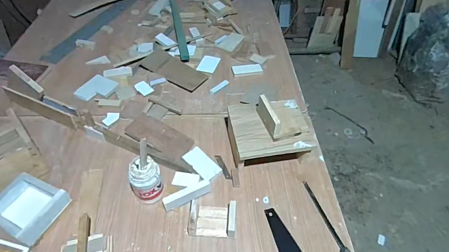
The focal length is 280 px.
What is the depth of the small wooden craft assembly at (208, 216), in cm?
73.3
